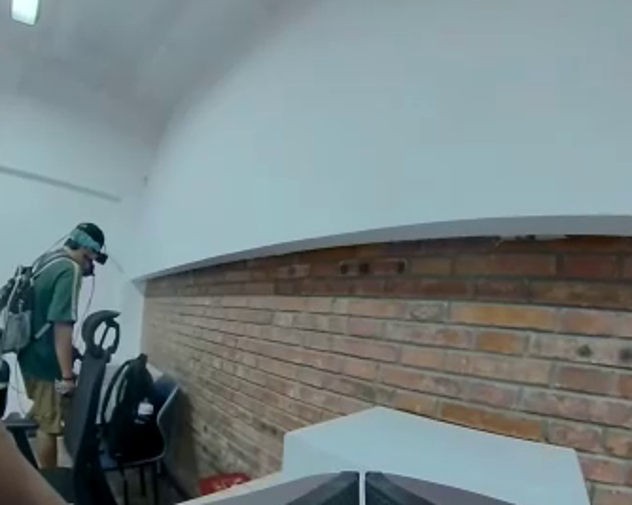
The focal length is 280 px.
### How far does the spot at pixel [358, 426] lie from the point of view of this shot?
roughly 468 millimeters

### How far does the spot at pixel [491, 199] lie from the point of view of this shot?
roughly 498 millimeters

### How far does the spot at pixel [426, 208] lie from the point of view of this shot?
roughly 592 millimeters

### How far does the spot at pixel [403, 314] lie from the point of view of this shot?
roughly 693 millimeters

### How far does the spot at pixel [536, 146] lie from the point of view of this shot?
roughly 462 millimeters

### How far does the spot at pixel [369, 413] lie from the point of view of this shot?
roughly 565 millimeters

